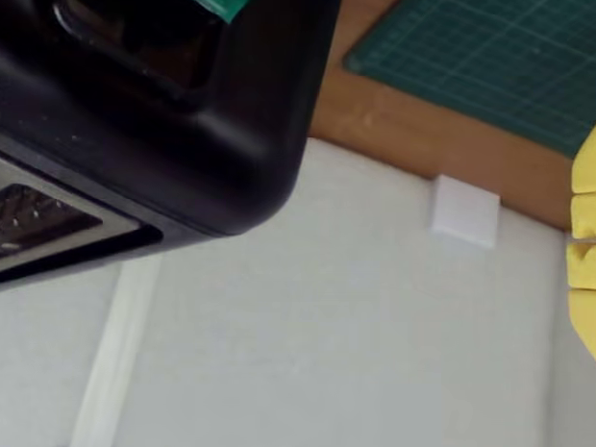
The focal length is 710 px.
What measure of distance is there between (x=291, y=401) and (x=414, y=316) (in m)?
0.162

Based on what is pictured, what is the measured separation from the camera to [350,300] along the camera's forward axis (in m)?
0.736

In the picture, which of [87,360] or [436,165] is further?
[436,165]

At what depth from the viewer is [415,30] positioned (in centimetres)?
61.0

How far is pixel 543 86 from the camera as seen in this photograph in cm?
64.6

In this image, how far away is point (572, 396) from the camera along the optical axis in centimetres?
77.2

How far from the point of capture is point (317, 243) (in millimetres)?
741

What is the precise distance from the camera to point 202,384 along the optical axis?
0.647 metres

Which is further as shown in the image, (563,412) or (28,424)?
(563,412)

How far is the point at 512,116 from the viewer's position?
0.689m

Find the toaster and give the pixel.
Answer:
(41,83)

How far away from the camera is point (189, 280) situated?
67.3 centimetres

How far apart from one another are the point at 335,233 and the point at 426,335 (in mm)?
136

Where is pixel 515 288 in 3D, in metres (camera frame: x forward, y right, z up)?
(0.810, 0.226, -0.070)

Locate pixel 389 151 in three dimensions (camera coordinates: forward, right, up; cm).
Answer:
(77.4, 9.3, 7.4)

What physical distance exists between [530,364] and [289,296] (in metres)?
0.264

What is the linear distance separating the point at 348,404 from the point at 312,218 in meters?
0.187
